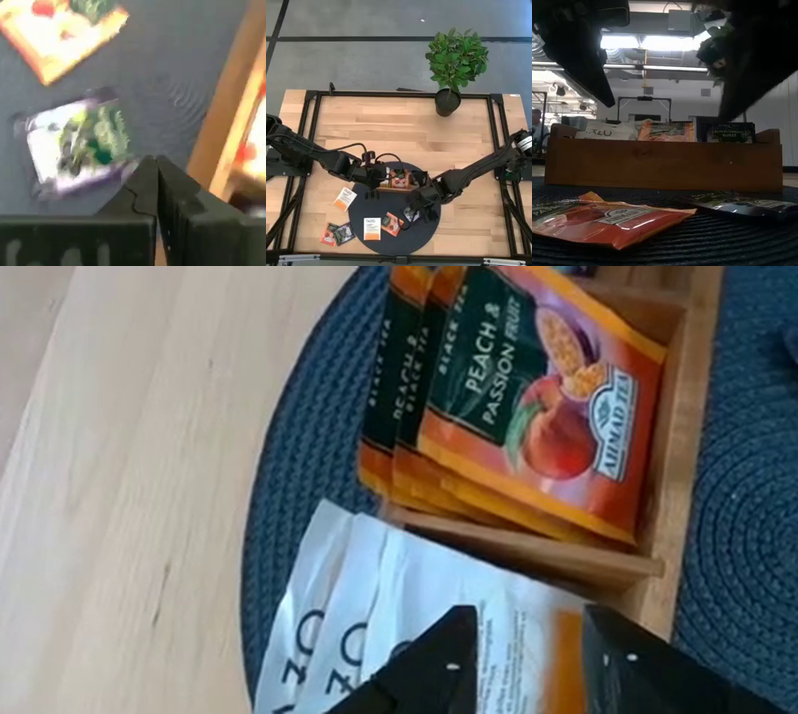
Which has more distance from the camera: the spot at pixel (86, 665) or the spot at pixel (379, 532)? spot at pixel (86, 665)
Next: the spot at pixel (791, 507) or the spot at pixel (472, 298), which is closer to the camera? spot at pixel (472, 298)
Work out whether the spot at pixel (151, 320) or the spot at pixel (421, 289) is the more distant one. spot at pixel (151, 320)
